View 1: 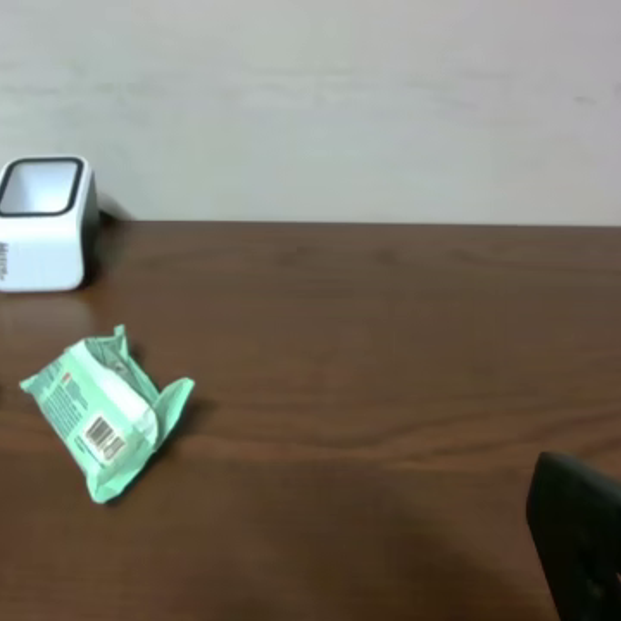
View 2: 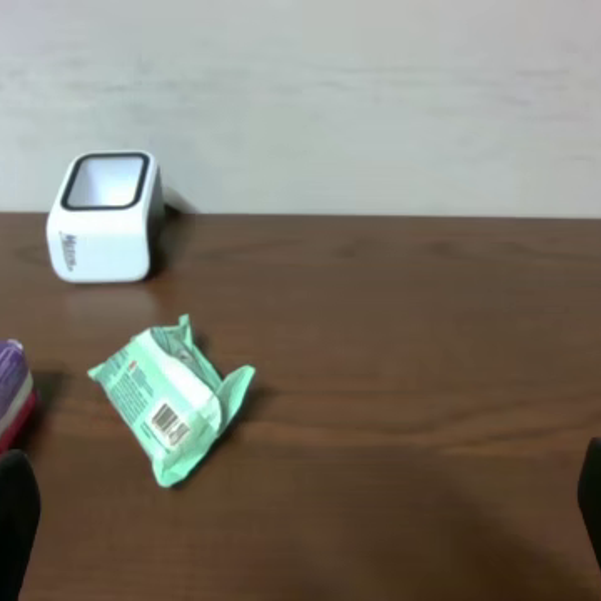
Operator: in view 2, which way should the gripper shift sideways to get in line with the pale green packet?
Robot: left
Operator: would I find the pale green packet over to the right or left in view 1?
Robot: left
